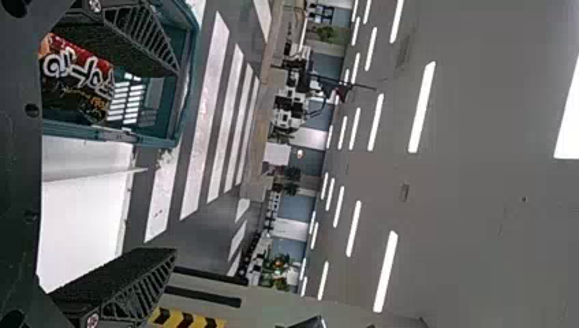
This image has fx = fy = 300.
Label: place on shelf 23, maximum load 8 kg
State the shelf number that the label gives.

The label gives shelf 23.

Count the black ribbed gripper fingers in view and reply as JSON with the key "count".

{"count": 2}

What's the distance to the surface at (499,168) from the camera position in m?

Roughly 2.34 m from the viewpoint.

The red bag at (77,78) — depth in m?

About 0.38 m.

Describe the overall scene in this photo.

The view is turned on its side and shows a large indoor space with a grey ceiling and rows of bright strip lights. Dark ribbed gripper fingers are at the left, near a teal container with a shiny printed packet in it. Equipment and some greenery can be seen in the background.

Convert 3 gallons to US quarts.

3 US gallons is equal to 12 US quarts.

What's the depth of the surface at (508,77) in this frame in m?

About 2.47 m from the camera.

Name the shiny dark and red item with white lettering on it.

A snack packet

